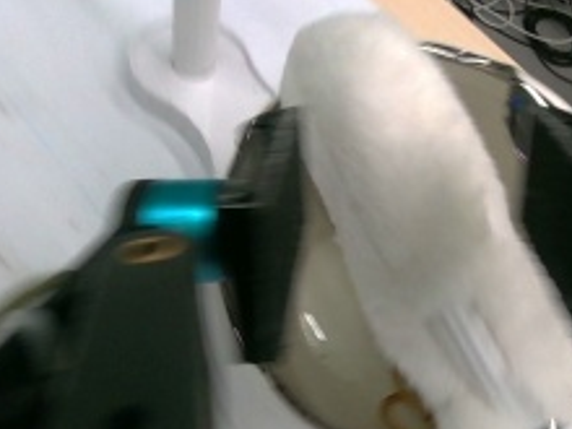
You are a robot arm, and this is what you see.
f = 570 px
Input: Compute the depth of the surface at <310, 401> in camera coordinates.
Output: About 156 mm.
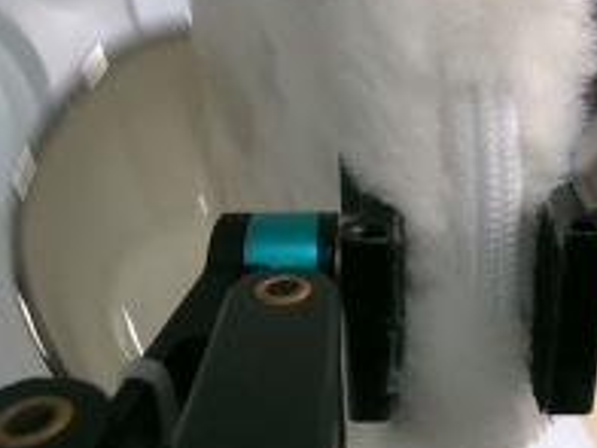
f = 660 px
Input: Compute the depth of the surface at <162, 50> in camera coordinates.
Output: About 179 mm.
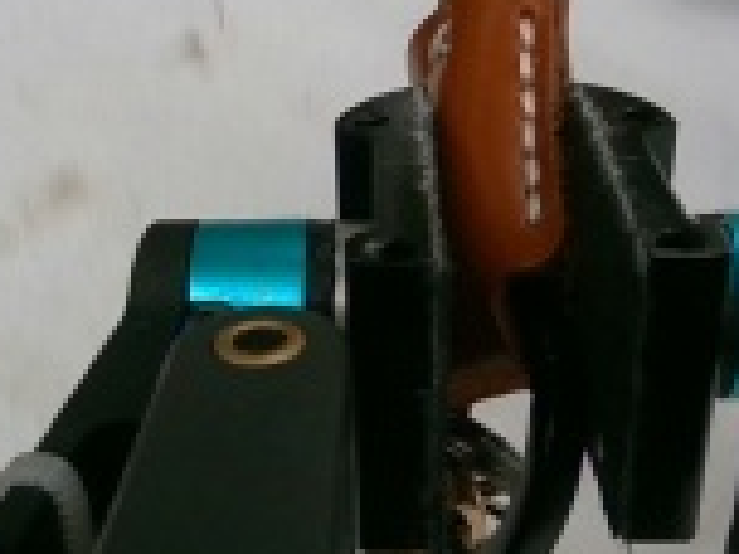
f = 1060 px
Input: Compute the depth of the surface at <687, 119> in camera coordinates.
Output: About 224 mm.
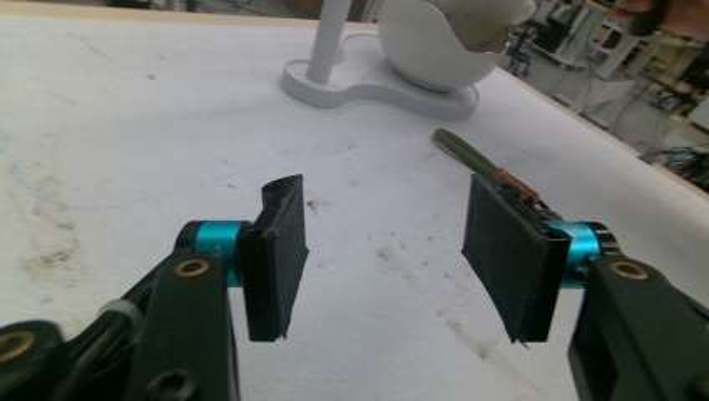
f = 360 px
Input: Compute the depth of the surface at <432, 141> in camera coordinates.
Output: About 325 mm.
